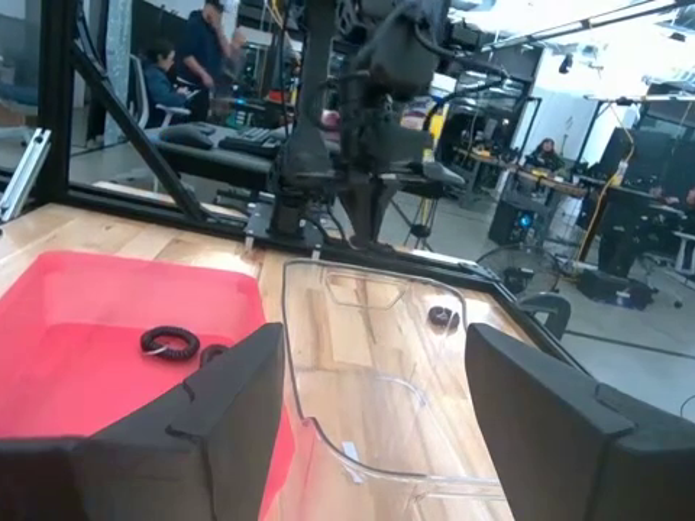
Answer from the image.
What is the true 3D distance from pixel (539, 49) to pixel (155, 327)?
about 548 cm
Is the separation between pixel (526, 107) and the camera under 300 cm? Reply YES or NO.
NO
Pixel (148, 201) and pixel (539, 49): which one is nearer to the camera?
pixel (148, 201)
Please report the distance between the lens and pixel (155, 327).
about 43 cm
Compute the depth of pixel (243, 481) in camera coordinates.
about 7 cm
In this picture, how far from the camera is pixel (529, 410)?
about 8 cm
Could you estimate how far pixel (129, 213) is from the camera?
about 73 cm
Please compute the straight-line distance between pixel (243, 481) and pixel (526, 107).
about 546 cm
